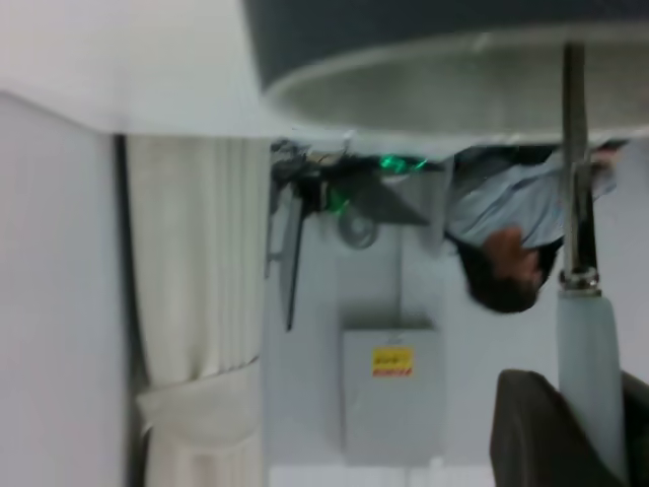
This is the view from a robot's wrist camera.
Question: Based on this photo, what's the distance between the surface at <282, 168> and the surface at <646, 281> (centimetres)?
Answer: approx. 212.4 centimetres

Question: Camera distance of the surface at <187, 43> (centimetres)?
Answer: approx. 39.1 centimetres

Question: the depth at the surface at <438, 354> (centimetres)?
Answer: approx. 348.8 centimetres

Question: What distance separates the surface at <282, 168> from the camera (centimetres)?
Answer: approx. 204.4 centimetres

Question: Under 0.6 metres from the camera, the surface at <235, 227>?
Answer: nope

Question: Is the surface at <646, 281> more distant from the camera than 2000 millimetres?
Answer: yep

